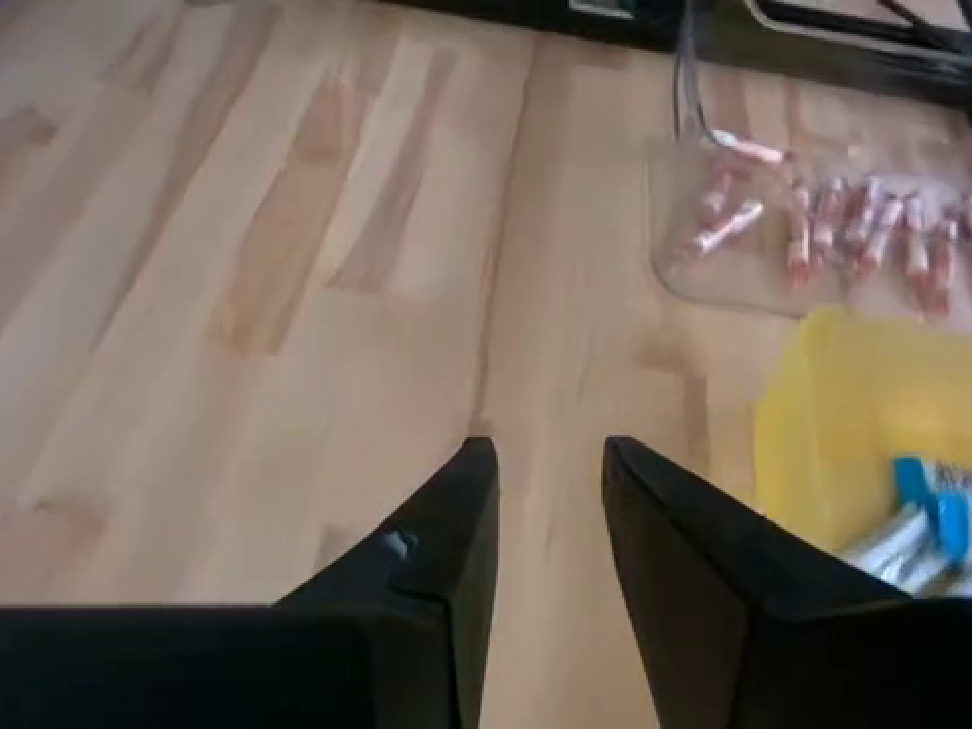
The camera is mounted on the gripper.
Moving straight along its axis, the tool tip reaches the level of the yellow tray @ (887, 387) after 20.1 cm.
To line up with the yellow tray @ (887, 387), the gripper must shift right.
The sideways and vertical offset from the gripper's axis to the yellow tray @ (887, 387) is 17.7 cm to the right and 7.0 cm down.
